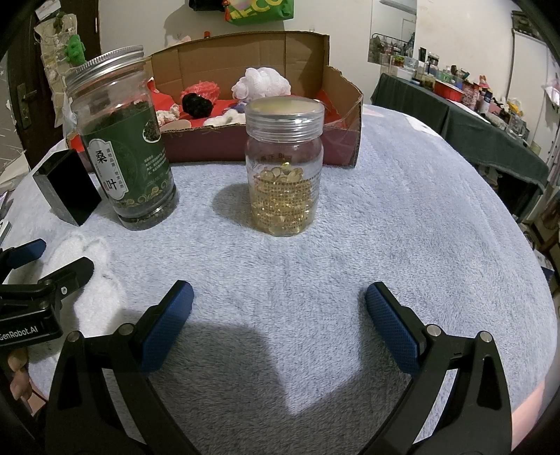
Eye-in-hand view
How much distance separates the camera from pixel (460, 173)?
204 millimetres.
How far apart, point to point, are pixel (427, 264) and pixel (158, 183)?
188 millimetres.
For this image, determine the depth of pixel (158, 183).
130 millimetres.
does pixel (256, 202) exceed 200 millimetres in distance from the camera
No.
the depth at pixel (427, 264)?
115 millimetres.
